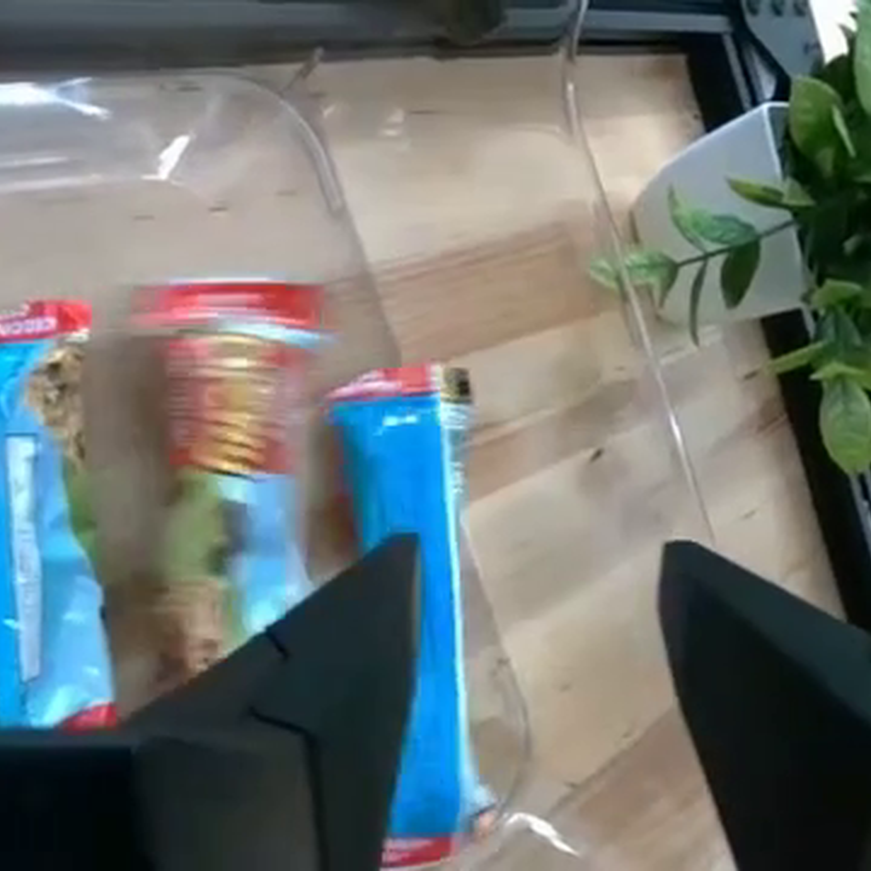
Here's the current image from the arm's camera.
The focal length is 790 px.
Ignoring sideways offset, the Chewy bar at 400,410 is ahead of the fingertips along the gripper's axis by 4 inches.
